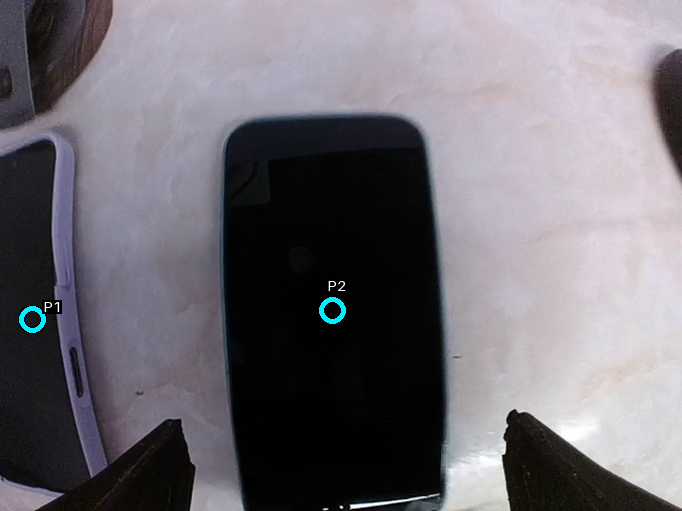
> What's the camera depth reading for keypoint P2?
Approximately 123 millimetres
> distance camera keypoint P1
Approximately 109 millimetres
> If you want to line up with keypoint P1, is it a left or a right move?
Left
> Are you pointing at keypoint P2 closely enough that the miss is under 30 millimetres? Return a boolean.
True
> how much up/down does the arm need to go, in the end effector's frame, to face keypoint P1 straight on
Up 17 millimetres
